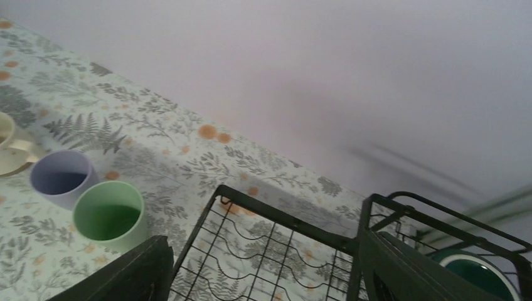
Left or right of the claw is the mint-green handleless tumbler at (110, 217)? Left
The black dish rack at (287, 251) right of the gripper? Yes
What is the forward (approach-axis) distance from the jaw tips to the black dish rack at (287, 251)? ~306mm
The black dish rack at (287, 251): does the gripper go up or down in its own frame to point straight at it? Down
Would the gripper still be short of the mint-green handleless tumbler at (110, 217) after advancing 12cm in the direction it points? Yes
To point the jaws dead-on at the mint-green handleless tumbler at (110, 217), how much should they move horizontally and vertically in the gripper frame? Left 263mm, then down 208mm
